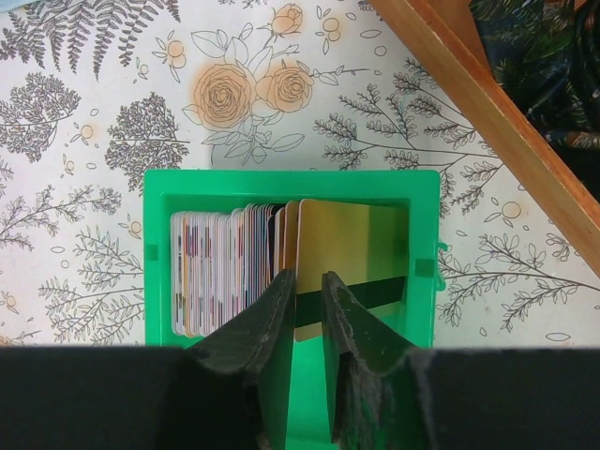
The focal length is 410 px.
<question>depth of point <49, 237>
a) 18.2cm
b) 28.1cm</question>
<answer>b)</answer>
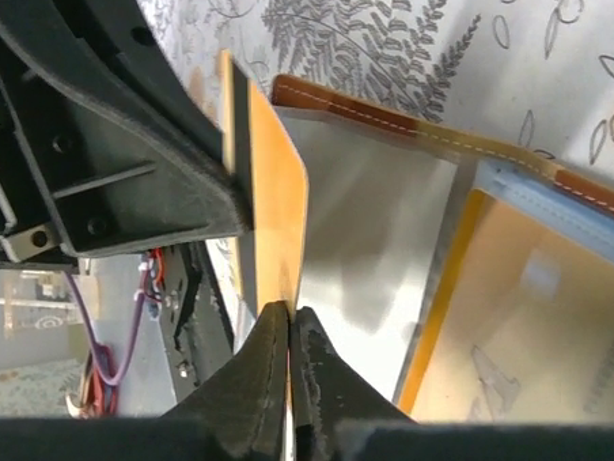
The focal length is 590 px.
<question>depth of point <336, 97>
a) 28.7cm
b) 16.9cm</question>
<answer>b)</answer>
